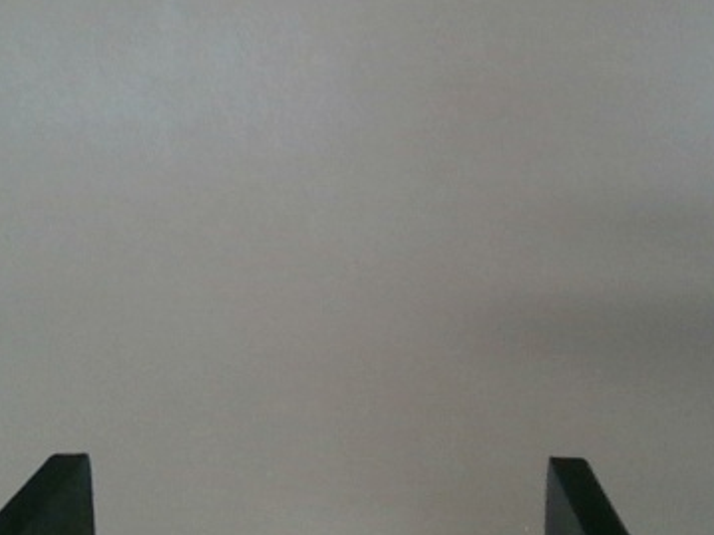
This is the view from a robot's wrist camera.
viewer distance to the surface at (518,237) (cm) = 60.8
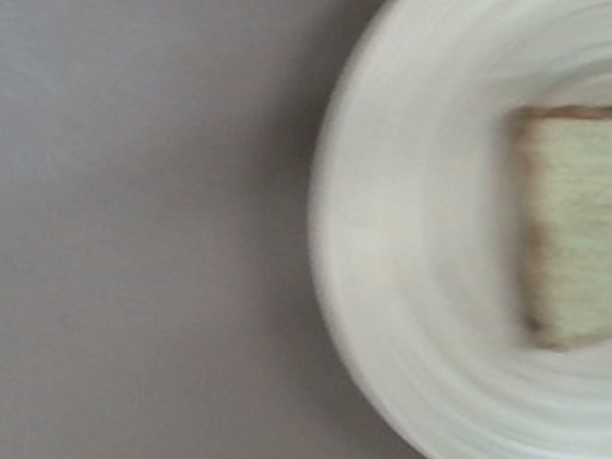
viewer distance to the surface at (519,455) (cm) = 43.6
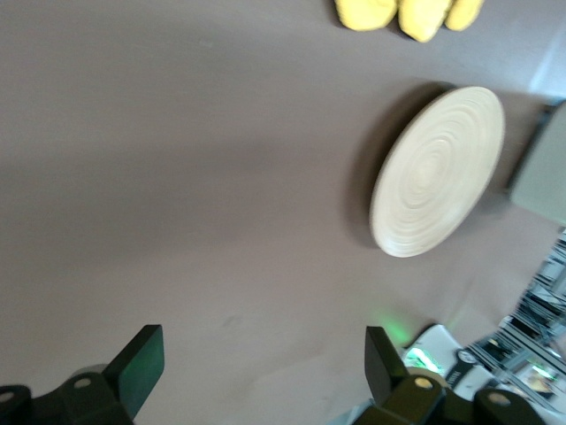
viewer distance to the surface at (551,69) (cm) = 66.8
